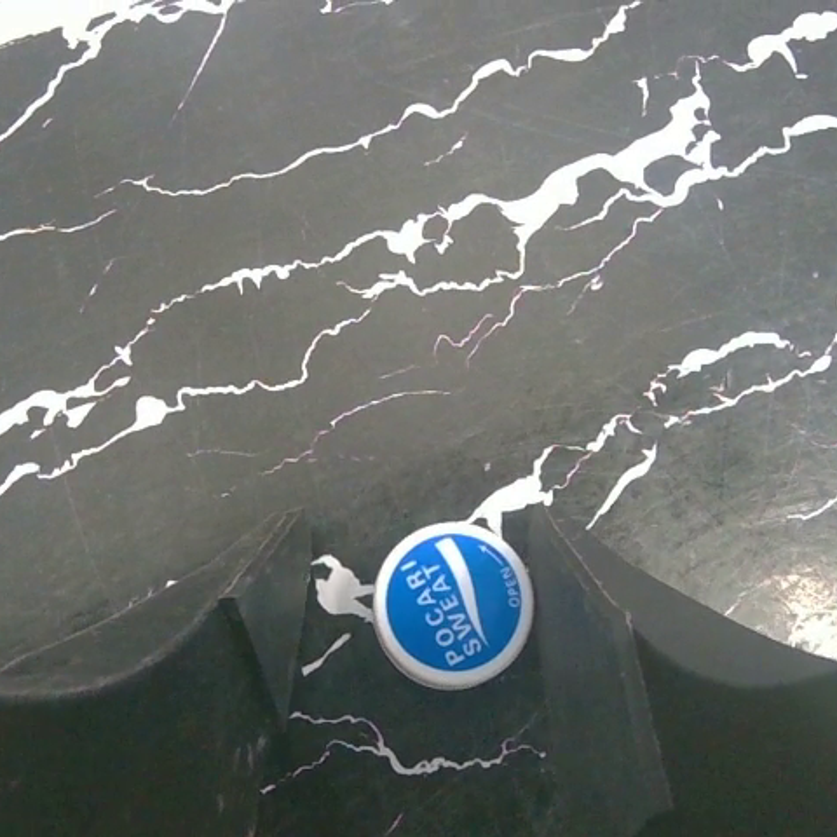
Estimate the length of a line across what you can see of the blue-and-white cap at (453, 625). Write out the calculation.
Real size: about 3.0 cm
Endpoints: (453, 523), (453, 689)
Size in pixels = 689 - 523 = 166 px
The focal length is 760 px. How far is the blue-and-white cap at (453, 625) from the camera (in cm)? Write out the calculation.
Distance = focal length * real size / size in pixels = 760 * 3.0 / 166 = 13.7 cm
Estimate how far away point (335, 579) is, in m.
0.152
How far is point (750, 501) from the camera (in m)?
0.158
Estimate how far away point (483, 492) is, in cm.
15.8
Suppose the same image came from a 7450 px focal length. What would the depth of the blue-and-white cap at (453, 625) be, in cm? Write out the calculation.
Distance = focal length * real size / size in pixels = 7450 * 3.0 / 166 = 134.6 cm
